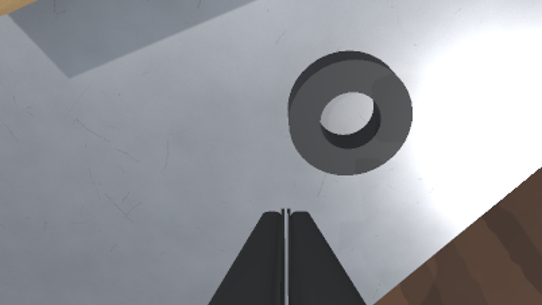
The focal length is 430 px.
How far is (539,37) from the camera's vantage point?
0.725ft

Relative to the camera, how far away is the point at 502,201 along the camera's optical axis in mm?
551

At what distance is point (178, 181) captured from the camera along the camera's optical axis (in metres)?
0.261

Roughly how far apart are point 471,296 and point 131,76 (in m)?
0.472

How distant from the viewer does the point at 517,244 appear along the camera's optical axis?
49.5 cm

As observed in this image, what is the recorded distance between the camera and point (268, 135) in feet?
0.811

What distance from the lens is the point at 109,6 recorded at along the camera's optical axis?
216 mm

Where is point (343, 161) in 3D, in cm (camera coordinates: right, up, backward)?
(4.0, -0.5, -23.3)

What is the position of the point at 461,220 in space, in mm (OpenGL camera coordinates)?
(125, -45, -274)

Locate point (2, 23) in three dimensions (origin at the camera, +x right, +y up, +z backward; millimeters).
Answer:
(-135, 64, -220)

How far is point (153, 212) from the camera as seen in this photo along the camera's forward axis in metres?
0.271

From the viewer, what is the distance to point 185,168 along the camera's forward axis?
0.257m

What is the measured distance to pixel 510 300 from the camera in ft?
1.513

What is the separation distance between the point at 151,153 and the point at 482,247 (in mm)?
459

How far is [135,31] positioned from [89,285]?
0.181m
